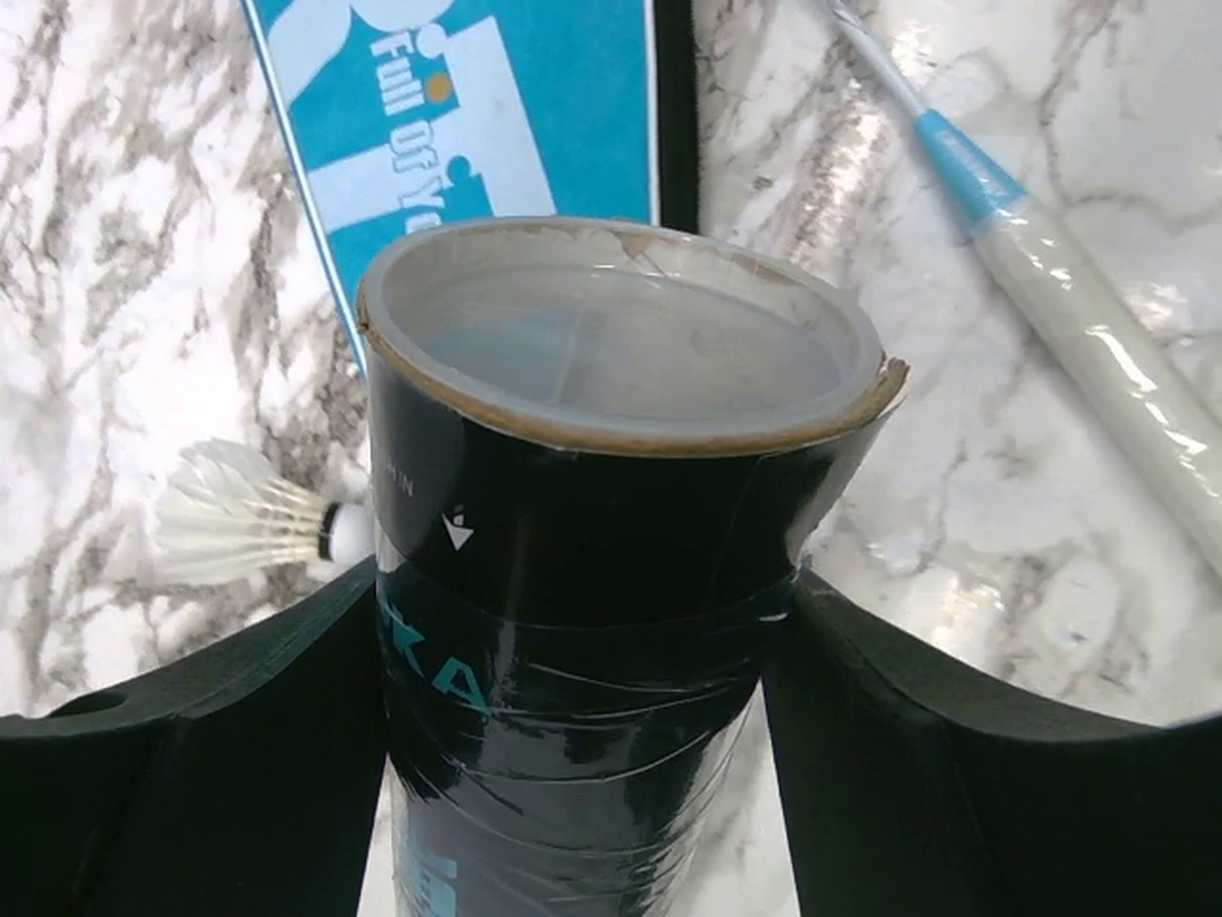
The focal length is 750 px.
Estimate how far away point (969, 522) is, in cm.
28.3
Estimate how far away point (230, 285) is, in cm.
35.1
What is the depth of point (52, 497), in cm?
38.5
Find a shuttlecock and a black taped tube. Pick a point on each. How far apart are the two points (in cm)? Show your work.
Shuttlecock: at (235, 520), depth: about 30.7 cm
Black taped tube: at (583, 602), depth: about 8.5 cm
Gap across the image: about 15.3 cm
Depth gap = 30.7 - 8.5 = 22.2 cm
Total distance = sqrt(gap across the image^2 + depth gap^2) = sqrt(15.3^2 + 22.2^2) = 27.0 cm
